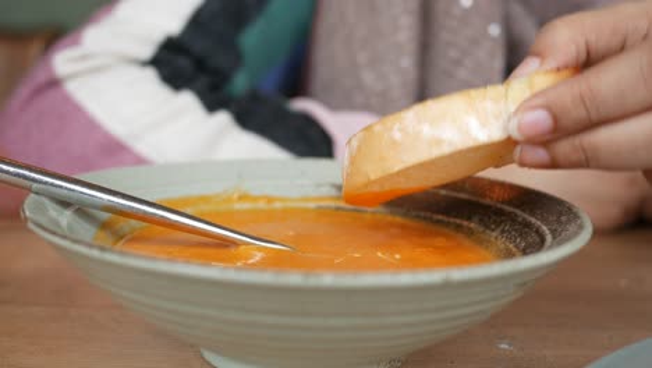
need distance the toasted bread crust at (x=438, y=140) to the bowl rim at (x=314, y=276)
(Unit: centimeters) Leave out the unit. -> 9.4
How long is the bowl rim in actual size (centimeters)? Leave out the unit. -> 15.5
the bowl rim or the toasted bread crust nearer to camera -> bowl rim
